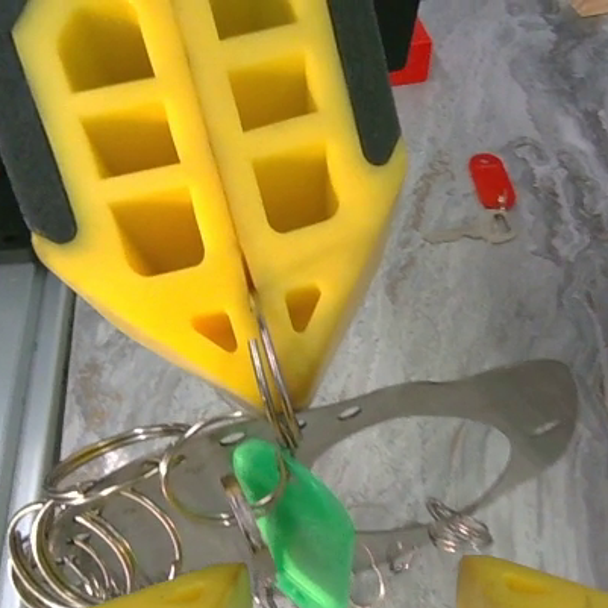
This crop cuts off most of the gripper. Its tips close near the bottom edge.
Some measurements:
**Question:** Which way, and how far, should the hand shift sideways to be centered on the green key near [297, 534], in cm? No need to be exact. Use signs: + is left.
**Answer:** 1

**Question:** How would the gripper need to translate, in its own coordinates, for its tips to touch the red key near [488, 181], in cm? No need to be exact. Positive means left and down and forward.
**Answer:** [-9, -2, 30]

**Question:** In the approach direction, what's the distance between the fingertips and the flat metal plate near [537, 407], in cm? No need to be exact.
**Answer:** 18

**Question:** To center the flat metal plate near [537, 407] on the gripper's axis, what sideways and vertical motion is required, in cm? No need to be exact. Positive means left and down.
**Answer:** [-9, 7]

